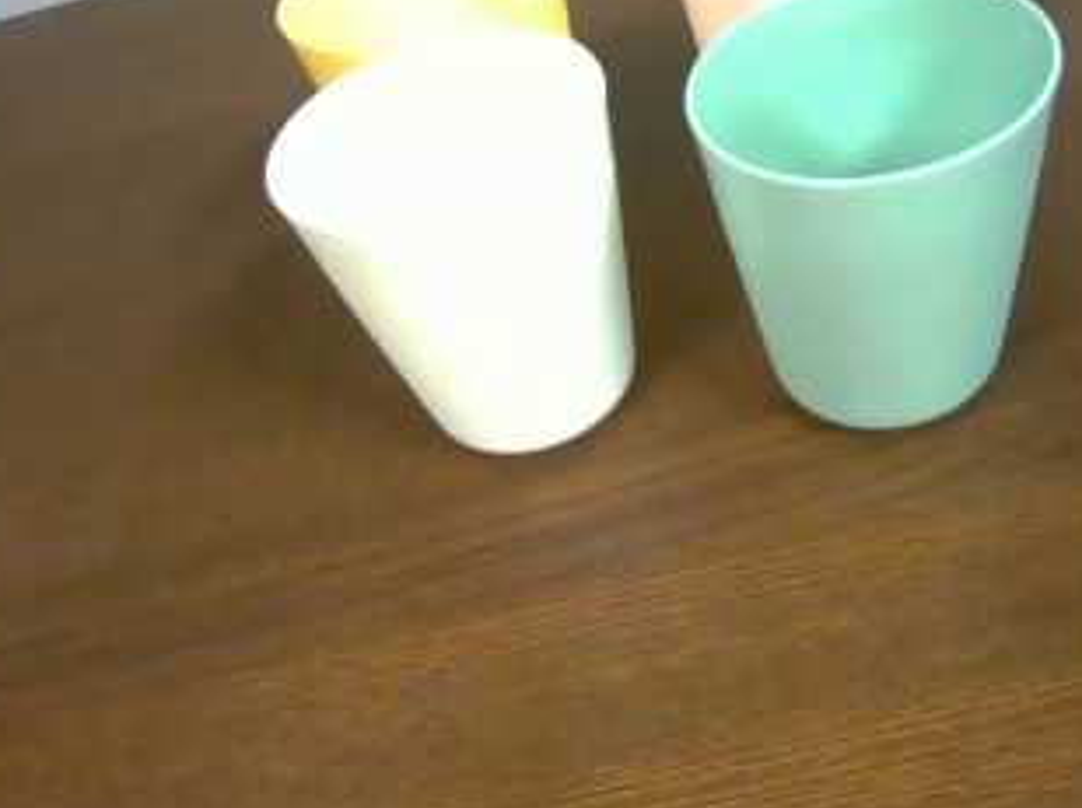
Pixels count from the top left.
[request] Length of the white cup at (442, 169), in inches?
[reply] 3.8 in
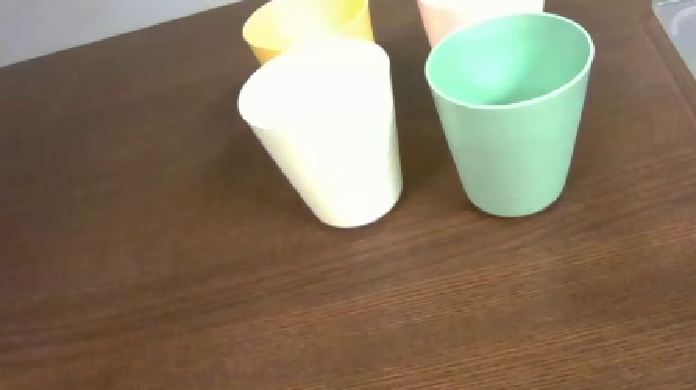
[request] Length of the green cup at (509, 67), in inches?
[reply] 3.9 in
